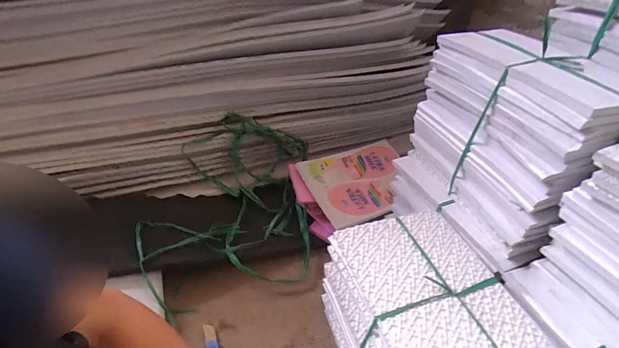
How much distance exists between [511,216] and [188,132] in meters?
0.716

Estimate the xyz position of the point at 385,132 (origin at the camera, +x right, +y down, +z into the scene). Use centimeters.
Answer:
(22.6, -12.3, 102.3)

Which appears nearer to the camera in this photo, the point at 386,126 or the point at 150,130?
the point at 150,130

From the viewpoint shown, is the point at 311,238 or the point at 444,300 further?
the point at 311,238

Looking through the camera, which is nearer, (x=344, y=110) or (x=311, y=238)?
(x=311, y=238)

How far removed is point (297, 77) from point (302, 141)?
161mm

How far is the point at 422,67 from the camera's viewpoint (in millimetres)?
919

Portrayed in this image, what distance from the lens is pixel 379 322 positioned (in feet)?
1.323

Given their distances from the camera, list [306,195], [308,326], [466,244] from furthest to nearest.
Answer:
[306,195]
[308,326]
[466,244]

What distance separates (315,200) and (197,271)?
0.285m

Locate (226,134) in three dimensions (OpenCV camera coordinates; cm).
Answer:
(-20.7, -9.9, 85.1)

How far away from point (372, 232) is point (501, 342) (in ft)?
0.660

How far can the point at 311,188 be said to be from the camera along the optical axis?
78.1 centimetres

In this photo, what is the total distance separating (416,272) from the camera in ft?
1.493

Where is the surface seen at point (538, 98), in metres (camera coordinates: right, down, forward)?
(0.279, -0.092, 0.419)

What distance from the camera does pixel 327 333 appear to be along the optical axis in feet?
2.051

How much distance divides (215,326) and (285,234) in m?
0.233

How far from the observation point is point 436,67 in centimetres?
57.0

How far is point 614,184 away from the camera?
1.151ft

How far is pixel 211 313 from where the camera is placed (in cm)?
64.6

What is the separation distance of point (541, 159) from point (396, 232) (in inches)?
8.22

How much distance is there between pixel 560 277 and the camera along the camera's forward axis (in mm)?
447

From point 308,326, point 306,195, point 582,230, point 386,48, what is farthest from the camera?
point 386,48
